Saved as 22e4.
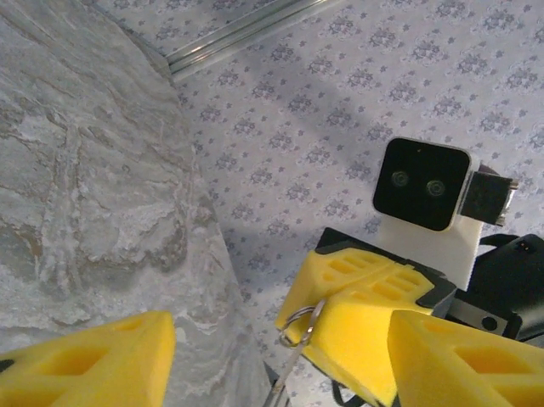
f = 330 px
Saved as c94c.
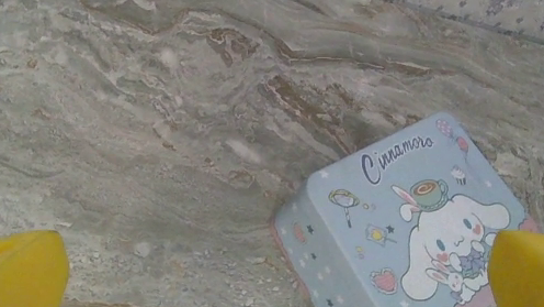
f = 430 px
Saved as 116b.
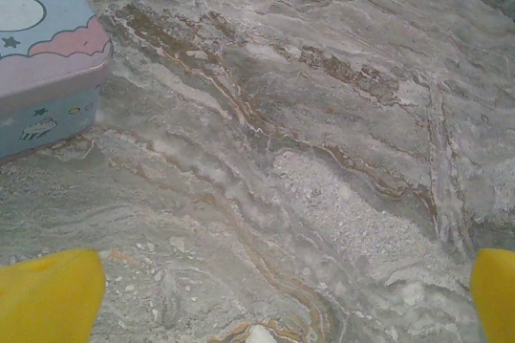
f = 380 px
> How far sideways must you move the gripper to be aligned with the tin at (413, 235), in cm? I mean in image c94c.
right: 9.4 cm
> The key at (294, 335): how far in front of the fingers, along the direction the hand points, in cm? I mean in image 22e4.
around 0.9 cm
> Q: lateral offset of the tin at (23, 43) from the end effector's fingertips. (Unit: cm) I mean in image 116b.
left: 11.1 cm
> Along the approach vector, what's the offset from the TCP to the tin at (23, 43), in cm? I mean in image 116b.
around 8.6 cm
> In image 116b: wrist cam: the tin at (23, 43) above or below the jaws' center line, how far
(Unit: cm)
up: 3.7 cm
